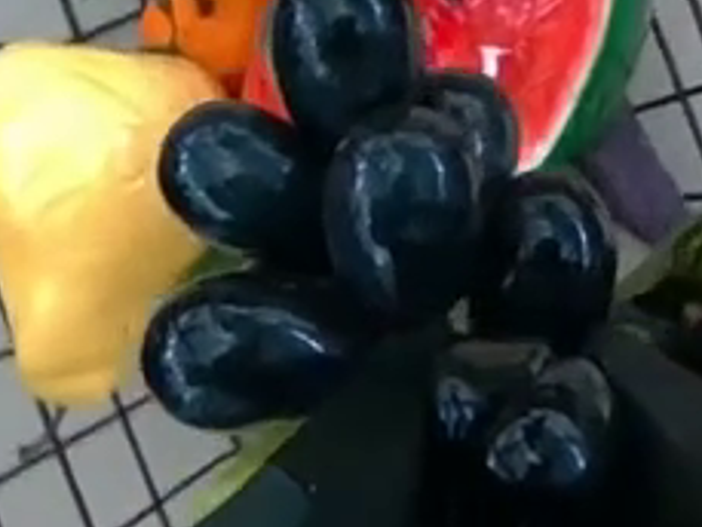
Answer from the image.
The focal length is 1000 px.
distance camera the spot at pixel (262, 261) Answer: 0.118 m
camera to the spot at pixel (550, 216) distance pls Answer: 0.105 m
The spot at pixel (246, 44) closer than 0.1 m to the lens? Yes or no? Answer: No
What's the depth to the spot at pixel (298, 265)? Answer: 0.117 m
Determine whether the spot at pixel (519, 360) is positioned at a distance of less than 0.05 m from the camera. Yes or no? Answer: No
